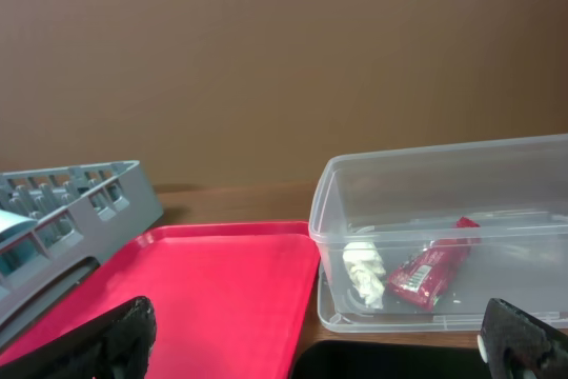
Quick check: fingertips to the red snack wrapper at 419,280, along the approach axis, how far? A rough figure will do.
157 mm

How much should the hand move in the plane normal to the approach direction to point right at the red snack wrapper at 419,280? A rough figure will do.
Right: 83 mm and down: 118 mm

